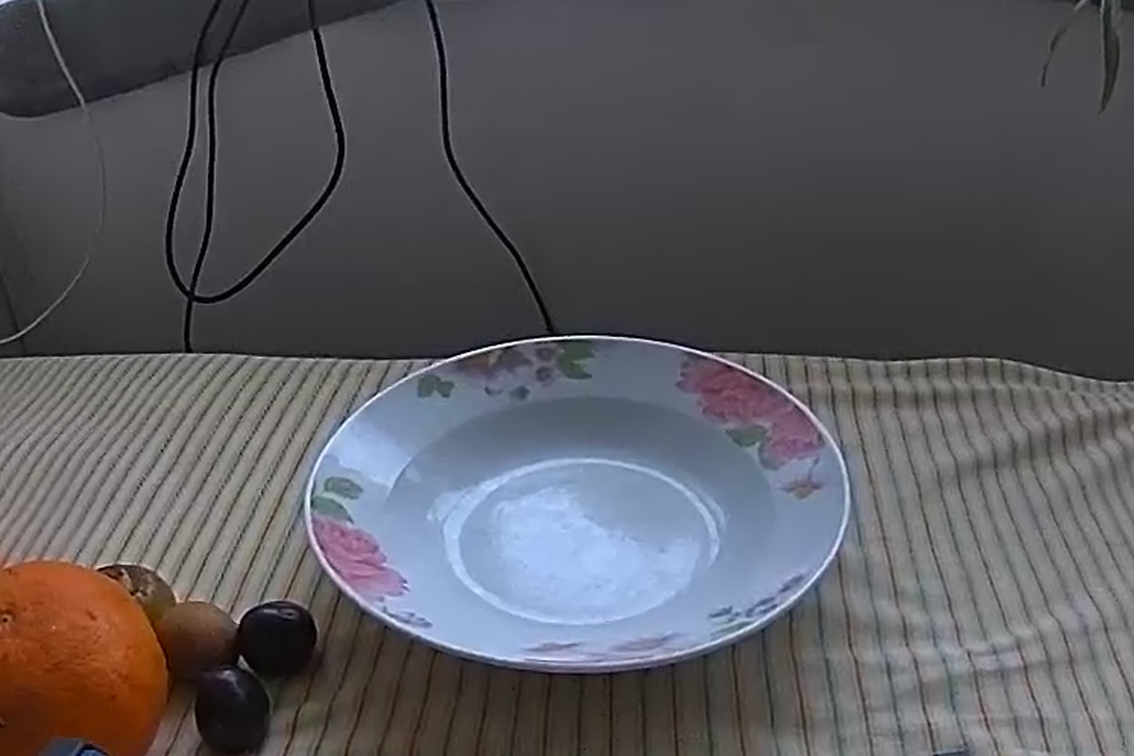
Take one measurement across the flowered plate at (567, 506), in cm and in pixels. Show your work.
Actual size ~ 17.5 cm
Edge pixels: (307, 504), (847, 504)
Apparent size = 847 - 307 = 540 px
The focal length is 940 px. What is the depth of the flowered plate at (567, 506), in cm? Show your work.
Distance from the camera = focal length * actual size / apparent size = 940 * 17.5 / 540 = 30.5 cm
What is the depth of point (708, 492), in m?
0.33
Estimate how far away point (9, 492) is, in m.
0.38
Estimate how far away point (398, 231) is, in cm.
55.3
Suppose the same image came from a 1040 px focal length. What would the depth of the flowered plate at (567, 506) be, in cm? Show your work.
Distance from the camera = focal length * actual size / apparent size = 1040 * 17.5 / 540 = 33.7 cm
